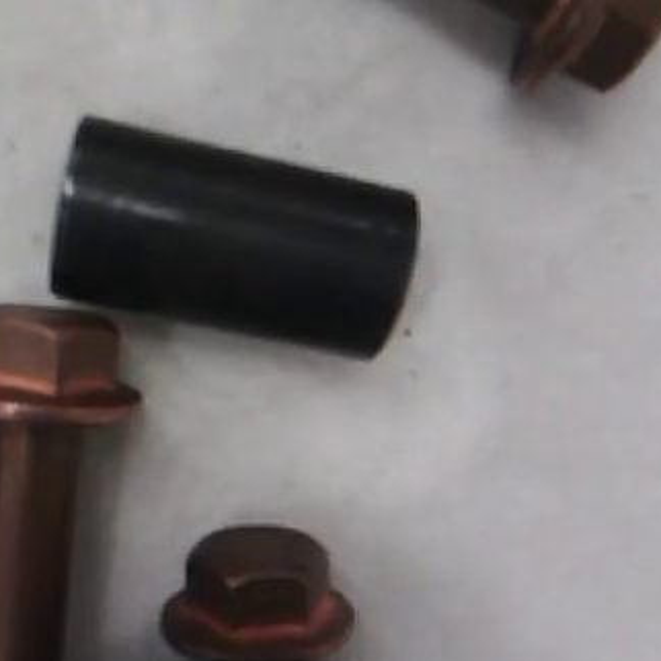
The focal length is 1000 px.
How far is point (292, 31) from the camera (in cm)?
10.0
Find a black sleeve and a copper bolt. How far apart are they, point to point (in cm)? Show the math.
Black sleeve: at (235, 232), depth ≈ 9.1 cm
Copper bolt: at (257, 596), depth ≈ 9.8 cm
Difference across the image ≈ 3.4 cm
Depth difference = 9.8 − 9.1 = 0.7 cm
Straight-line distance = √(difference across the image² + depth difference²) = √(3.4² + 0.7²) = 3.5 cm
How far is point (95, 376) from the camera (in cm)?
9.4
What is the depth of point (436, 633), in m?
0.12
